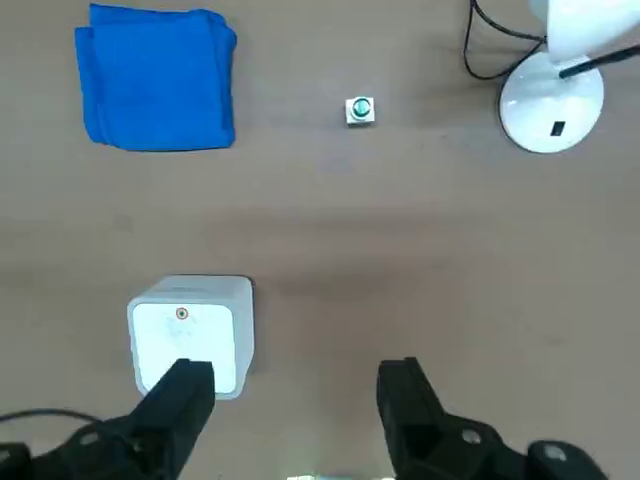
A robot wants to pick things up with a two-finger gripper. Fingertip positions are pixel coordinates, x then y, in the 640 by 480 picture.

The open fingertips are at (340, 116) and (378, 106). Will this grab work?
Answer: Yes

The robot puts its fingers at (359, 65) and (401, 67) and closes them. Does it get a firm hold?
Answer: No

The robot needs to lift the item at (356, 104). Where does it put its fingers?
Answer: [[359, 91], [360, 130]]

